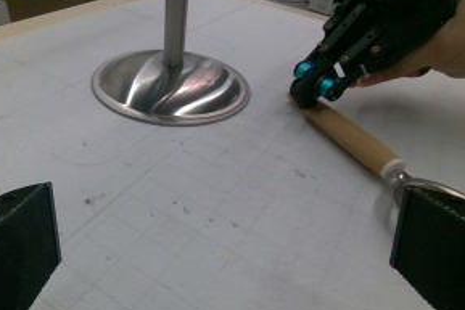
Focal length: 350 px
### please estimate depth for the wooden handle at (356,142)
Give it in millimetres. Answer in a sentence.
I'd say 265 mm.

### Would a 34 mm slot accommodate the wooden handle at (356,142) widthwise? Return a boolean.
true

